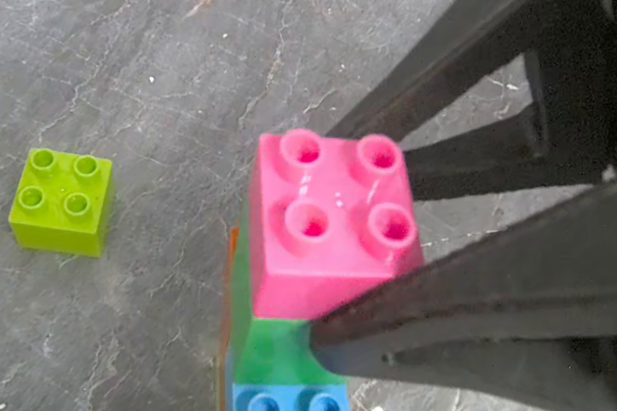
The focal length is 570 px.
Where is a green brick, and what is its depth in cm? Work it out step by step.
Pixel: (64, 193)
Edges: (54, 251), (68, 154)
Size in pixels = √((68 - 54)² + (251 - 154)²) = 98 px
Physical size ≈ 3.6 cm
Distance = focal length × physical size / size in pixels = 570 × 3.6 / 98 = 20.9 cm
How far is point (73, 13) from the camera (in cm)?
28.3
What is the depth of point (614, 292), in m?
0.080
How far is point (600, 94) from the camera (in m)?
0.132
